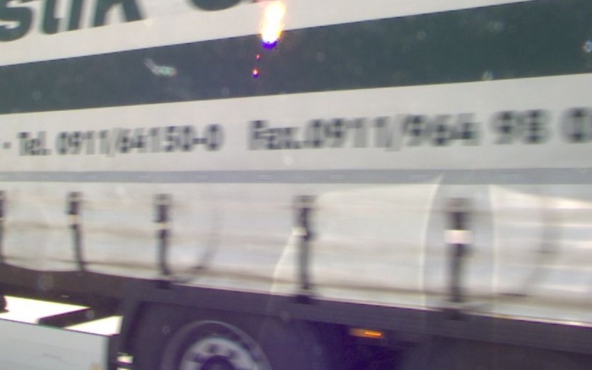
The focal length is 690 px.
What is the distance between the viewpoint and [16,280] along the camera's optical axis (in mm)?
3971

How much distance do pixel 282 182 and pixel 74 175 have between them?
3.94 ft

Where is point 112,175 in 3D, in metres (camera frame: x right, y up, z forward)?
(-0.87, 0.04, 3.22)

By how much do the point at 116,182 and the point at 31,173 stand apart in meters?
0.59

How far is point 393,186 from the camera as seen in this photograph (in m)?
2.56

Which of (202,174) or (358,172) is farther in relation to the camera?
(202,174)

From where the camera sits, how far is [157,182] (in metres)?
3.09

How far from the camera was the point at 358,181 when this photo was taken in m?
2.58

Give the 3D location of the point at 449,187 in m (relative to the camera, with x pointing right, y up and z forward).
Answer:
(0.53, -0.01, 2.51)

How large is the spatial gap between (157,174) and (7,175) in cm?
102

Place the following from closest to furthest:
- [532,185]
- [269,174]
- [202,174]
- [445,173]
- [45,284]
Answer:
[532,185] < [445,173] < [269,174] < [202,174] < [45,284]

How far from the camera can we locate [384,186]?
2.59 metres

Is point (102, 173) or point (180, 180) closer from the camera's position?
point (180, 180)

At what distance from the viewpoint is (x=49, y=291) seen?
159 inches

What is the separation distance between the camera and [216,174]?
2997 millimetres

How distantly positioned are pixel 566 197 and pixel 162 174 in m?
1.64

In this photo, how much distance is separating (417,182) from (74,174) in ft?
5.95

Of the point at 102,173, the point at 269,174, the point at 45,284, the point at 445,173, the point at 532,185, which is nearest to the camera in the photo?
the point at 532,185

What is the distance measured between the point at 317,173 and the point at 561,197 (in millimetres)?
865

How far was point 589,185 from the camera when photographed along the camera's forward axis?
2288mm

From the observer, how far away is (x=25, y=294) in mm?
4280

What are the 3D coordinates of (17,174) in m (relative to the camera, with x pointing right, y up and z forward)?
(-1.46, 0.05, 3.51)

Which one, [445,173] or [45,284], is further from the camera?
[45,284]
